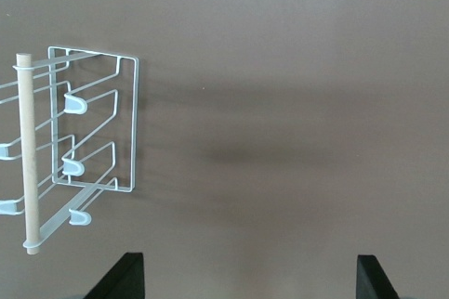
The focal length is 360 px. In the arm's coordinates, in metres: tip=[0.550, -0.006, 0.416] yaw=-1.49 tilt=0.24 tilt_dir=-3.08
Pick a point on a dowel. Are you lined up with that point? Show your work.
Dowel: pixel (23, 58)
Where the gripper would land: (268, 77)
Gap right in the picture ~ -0.259 m
Gap up in the picture ~ 0.062 m
Picture right, in the arm's axes = (cos(yaw), sin(yaw)) = (cos(-1.49), sin(-1.49)) = (0.081, -0.997)
Picture up, in the arm's axes = (-sin(yaw), cos(yaw)) = (0.997, 0.081)
Move = gap right * picture right + gap up * picture up = -0.259 * (0.081, -0.997) + 0.062 * (0.997, 0.081) = (0.041, 0.263) m
New position = tip + move = (0.550, -0.006) + (0.041, 0.263) = (0.591, 0.257) m
Distance to move = sqrt(0.041**2 + 0.263**2) = 0.266 m
Lined up (within 0.02 m)? 0.266 >= 0.02, so no
